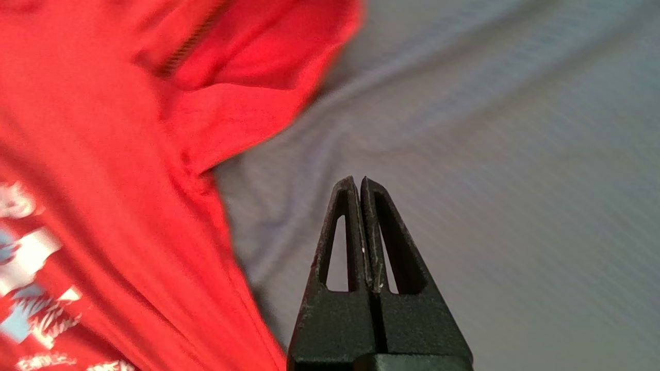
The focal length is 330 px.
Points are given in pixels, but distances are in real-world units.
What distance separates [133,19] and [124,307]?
0.676 feet

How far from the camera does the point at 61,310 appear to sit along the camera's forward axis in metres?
0.260

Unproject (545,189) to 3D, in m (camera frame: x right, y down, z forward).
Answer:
(0.135, 0.002, 0.207)

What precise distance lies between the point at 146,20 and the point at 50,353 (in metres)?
0.273

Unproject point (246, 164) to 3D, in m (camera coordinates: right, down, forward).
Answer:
(-0.058, -0.016, 0.228)

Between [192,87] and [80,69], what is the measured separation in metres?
0.082

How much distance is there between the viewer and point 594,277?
208mm

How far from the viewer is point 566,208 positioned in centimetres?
20.6

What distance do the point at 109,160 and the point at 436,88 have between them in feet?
0.752

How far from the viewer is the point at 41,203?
0.247 meters

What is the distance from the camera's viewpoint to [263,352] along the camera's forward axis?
9.48 inches

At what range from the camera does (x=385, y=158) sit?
218 mm

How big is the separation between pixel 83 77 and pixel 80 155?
5.5cm

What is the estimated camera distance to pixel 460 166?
0.700 feet

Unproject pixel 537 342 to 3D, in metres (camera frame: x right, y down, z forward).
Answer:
(0.138, 0.104, 0.220)

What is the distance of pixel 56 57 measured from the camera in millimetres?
224

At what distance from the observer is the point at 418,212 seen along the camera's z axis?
222 millimetres

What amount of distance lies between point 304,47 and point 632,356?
286 mm
